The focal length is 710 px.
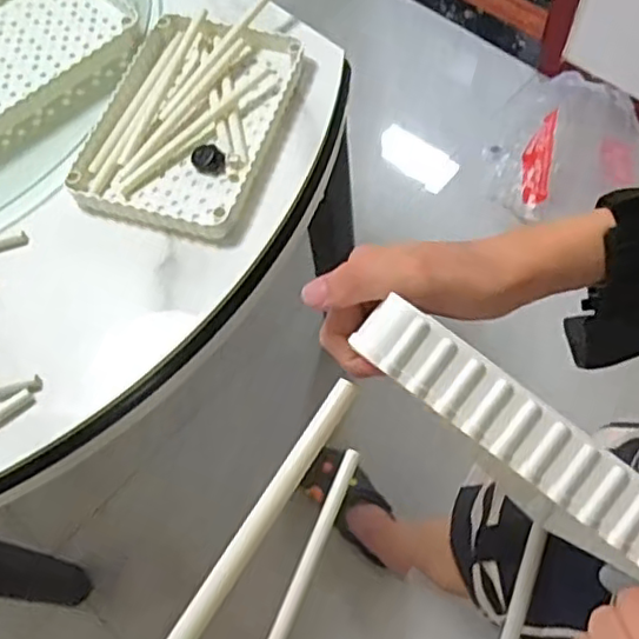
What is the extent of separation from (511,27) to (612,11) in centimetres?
53.2

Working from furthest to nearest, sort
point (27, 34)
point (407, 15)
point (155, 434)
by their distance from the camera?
1. point (407, 15)
2. point (155, 434)
3. point (27, 34)

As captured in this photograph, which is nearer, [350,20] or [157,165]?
[157,165]

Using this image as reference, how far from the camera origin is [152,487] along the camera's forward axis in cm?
155.9

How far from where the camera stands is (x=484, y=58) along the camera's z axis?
1998 mm

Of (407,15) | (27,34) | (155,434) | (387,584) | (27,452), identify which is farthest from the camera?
(407,15)

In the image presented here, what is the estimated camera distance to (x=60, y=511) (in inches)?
56.88

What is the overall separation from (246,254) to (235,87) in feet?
0.762

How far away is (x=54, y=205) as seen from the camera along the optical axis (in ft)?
2.660

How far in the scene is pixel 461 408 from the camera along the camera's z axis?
12.35 inches

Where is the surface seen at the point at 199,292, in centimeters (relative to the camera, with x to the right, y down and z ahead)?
(-13.0, -3.0, 77.4)

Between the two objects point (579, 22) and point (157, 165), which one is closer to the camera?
point (157, 165)

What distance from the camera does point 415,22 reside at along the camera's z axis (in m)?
2.063

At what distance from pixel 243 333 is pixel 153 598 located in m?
0.590

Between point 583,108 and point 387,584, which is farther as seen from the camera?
point 583,108

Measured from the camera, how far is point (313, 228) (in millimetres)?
1188

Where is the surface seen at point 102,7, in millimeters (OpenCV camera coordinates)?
(-281, -406, 917)

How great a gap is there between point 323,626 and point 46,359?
2.472 ft

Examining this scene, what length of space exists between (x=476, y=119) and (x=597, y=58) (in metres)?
0.591

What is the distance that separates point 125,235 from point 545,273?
55.6cm

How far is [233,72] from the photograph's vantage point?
0.884 meters

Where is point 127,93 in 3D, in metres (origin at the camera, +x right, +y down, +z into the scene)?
(-0.232, -0.274, 0.858)

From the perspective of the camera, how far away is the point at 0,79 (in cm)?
87.9
